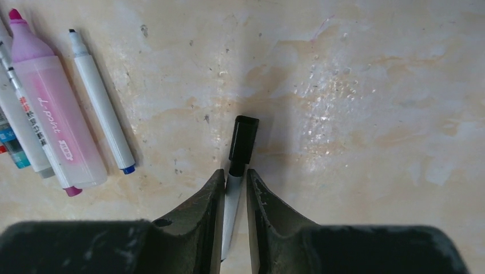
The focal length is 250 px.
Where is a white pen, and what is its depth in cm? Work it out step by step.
Pixel: (83, 59)
Endpoints: (71, 29), (129, 173)
Size in the image = sqrt((129 - 71)^2 + (173 - 29)^2) = 155 px
Physical size: about 8.5 cm
Depth = focal length * physical size / size in the image = 250 * 8.5 / 155 = 13.7 cm
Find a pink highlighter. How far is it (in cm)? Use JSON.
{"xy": [38, 65], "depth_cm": 12.9}
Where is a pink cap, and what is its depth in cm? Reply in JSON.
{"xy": [73, 191], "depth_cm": 16.2}
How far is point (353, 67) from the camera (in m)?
0.123
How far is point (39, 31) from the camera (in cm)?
13.5
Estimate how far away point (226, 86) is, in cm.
13.4
